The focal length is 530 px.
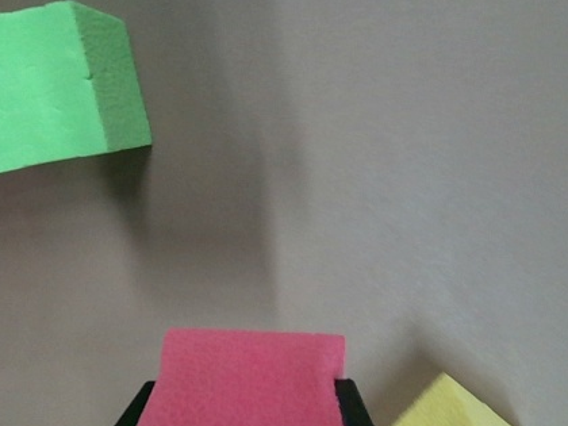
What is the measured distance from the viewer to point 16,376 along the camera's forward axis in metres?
0.287

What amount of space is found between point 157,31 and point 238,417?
0.632ft

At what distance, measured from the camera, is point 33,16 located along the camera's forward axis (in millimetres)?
195

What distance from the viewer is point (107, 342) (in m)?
0.282

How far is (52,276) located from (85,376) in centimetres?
5.9

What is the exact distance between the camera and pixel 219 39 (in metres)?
0.253

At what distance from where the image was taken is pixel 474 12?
0.247m

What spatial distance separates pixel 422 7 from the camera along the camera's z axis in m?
0.247

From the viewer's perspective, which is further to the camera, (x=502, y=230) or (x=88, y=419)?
(x=88, y=419)

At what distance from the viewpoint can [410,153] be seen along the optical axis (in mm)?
259

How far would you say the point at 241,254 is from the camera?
27.1cm

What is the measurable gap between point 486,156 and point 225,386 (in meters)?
0.181

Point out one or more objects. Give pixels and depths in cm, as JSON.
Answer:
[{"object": "red block", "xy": [238, 423], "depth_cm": 12.7}]

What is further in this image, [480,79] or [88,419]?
[88,419]

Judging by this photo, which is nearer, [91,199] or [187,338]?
[187,338]

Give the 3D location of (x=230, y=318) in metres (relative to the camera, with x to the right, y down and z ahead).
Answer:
(-0.028, 0.056, 0.278)

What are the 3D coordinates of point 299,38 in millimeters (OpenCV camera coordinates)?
(8, -84, 252)

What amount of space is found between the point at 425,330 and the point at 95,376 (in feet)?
0.591
